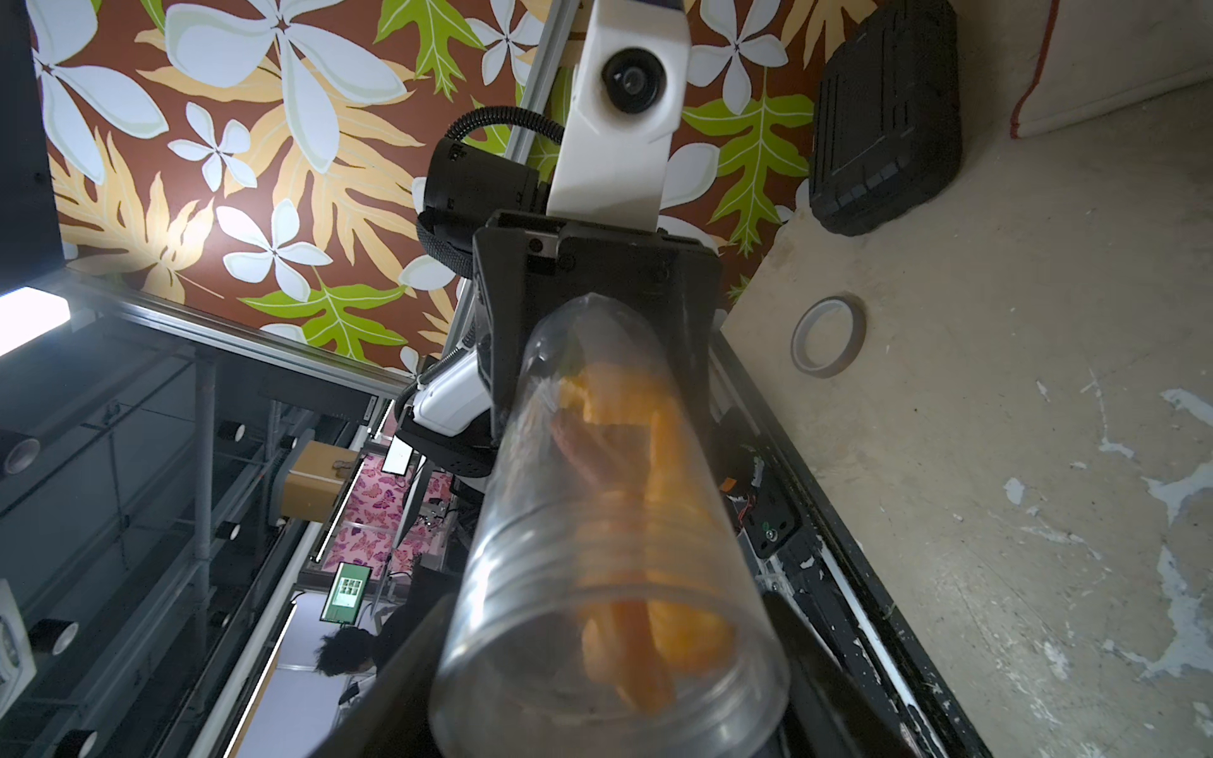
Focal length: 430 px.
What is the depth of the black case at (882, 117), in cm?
47.2
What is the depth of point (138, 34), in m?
0.487
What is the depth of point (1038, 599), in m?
0.285
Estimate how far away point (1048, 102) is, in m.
0.356
